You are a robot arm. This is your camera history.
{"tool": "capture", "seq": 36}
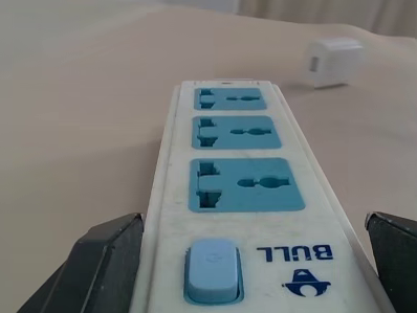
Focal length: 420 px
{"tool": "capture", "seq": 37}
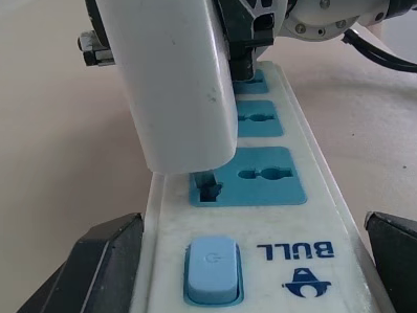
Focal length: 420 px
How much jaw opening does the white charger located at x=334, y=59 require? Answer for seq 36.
0.04 m
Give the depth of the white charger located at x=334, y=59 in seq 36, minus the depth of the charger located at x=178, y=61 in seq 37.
0.25 m
